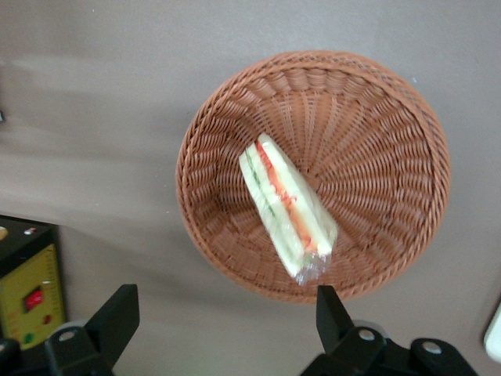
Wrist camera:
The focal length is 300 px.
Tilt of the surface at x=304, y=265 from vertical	74 degrees
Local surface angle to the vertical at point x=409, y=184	25 degrees
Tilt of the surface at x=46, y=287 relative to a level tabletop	90 degrees
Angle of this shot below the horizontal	69 degrees
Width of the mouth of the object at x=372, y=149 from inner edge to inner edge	0.27 m
